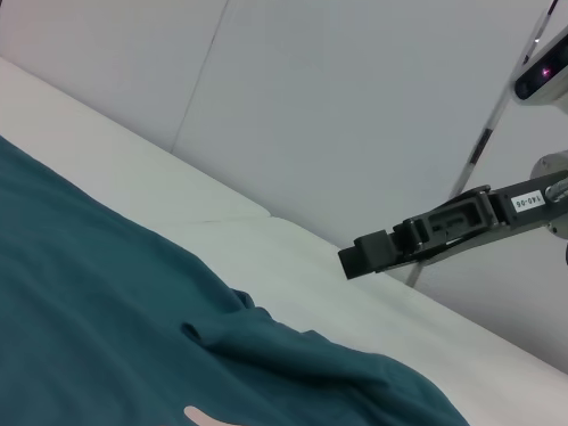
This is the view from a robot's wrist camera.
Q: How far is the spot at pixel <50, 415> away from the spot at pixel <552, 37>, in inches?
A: around 25.8 inches
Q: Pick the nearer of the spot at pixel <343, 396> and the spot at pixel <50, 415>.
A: the spot at pixel <50, 415>
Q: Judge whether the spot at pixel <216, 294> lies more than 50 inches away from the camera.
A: no
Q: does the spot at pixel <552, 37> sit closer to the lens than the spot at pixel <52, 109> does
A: yes
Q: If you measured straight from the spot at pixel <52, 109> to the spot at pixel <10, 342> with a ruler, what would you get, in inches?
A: around 23.9 inches
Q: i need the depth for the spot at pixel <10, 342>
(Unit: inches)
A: around 14.7 inches
